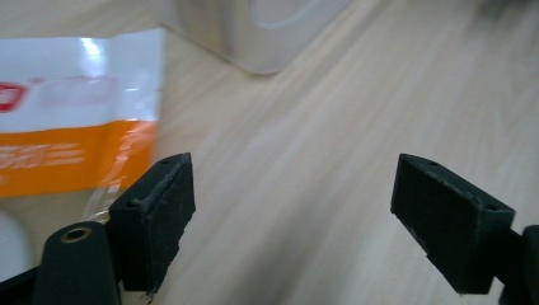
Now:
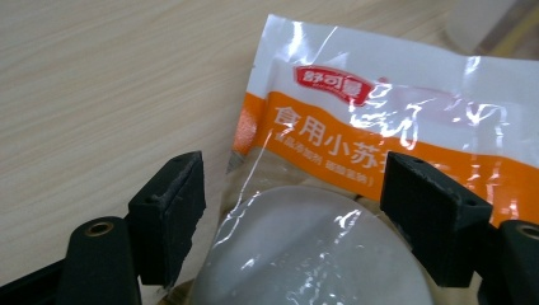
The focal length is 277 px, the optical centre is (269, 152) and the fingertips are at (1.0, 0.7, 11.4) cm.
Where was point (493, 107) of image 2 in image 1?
[123, 78]
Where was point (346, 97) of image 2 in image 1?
out of view
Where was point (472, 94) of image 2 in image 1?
[110, 71]
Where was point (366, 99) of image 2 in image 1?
[18, 103]
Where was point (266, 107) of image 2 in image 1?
out of view
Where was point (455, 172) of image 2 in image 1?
[84, 146]
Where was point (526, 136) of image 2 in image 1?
[144, 96]
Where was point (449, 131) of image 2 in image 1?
[84, 111]
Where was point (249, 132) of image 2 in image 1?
out of view
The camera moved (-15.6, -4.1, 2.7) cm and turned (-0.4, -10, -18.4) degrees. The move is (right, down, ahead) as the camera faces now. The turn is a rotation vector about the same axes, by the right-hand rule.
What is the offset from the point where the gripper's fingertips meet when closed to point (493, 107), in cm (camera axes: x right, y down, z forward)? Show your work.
In image 1: (123, 78)
Lens distortion: small
With the camera's turn undone = (123, 78) rotated by (0.4, 10, 18.4) degrees = (207, 48)
Shift in x = 207 - 493 = -286 px
Pixels from centre = 207 - 269 = -62 px
Depth = (focal length × move right - pixels from centre × move ahead) / shift = (277 × (-15.6) - (-62) × 2.7) / (-286) = (-4321.2 - (-167.4)) / (-286) = -4153.8 / (-286) = 14.5 cm
Right of the camera ≈ 11.9 cm
Down from the camera ≈ -2.4 cm
From the fingertips = (right, down, depth) - fingertips = (11.9, -2.4, 14.5) - (1.0, 0.7, 11.4) = (10.9, -3.1, 3.1) cm
Between the fingers? no
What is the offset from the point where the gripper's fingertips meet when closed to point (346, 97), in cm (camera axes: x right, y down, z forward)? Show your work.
In image 1: out of view, so can't triangulate
Depth ≈ 15.5 cm
Right of the camera = (x - centre x) × depth / focal length = (346 - 269) × 15.5 / 277 = 4.3 cm
Down from the camera = (y - centre y) × depth / focal length = (97 - 152) × 15.5 / 277 = -3.1 cm
From the fingertips = (right, down, depth) - fingertips = (4.3, -3.1, 15.5) - (1.0, 0.7, 11.4) = (3.3, -3.8, 4.1) cm
Between the fingers? no
